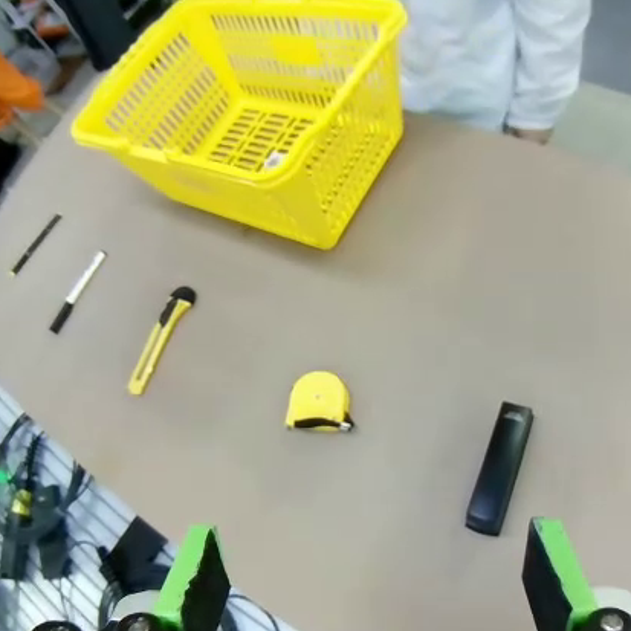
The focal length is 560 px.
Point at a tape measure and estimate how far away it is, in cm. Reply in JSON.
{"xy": [318, 402], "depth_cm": 54.2}
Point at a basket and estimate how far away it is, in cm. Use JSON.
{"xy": [246, 107], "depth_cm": 73.9}
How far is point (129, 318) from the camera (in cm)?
66.8
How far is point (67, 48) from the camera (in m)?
2.661
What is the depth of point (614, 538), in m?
0.457
